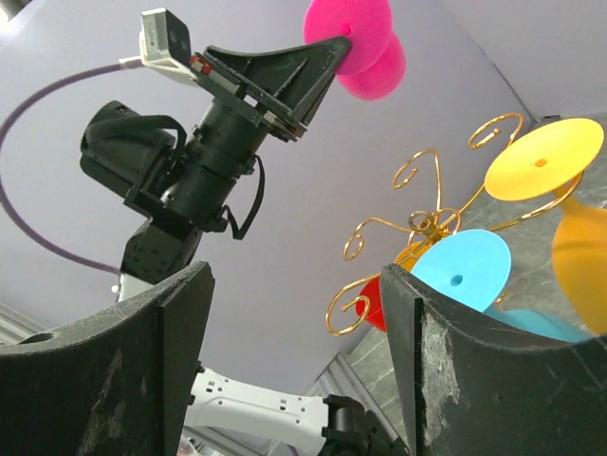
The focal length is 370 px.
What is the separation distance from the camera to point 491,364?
6.0cm

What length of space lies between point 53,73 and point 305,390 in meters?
0.803

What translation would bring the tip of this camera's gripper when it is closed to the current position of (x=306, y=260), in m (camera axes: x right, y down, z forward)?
(-0.005, 0.059, 0.651)

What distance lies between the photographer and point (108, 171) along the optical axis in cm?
32.7

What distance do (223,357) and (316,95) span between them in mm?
641

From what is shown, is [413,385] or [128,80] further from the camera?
[128,80]

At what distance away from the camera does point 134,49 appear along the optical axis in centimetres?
66.1

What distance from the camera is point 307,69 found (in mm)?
315

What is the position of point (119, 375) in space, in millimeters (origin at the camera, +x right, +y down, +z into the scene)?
(-41, 32, 79)

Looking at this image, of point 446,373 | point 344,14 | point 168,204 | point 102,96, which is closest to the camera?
point 446,373

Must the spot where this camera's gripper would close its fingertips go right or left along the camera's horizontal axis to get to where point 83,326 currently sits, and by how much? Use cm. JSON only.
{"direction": "left", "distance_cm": 4.9}

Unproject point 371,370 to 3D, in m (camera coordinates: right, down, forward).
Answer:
(0.122, 0.293, 0.750)

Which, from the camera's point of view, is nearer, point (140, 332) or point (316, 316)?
point (140, 332)

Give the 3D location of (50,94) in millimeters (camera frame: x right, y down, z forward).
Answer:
(-451, -227, 640)

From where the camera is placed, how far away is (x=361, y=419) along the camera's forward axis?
1.756 feet

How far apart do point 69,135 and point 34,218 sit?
6.37 inches

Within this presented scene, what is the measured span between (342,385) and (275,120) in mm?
646

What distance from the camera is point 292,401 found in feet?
1.734

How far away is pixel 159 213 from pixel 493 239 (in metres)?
0.279

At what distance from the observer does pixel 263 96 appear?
30.7 centimetres

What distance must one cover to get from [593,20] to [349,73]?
0.563 metres

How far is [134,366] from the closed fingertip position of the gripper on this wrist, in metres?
0.076

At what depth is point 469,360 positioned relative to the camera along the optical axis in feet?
0.222

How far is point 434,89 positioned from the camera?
81.2cm

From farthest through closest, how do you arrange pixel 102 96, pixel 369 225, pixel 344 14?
1. pixel 369 225
2. pixel 102 96
3. pixel 344 14

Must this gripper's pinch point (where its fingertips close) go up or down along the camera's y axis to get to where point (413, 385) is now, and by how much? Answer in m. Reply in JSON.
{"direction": "down", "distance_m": 0.028}

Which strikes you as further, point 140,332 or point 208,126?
point 208,126
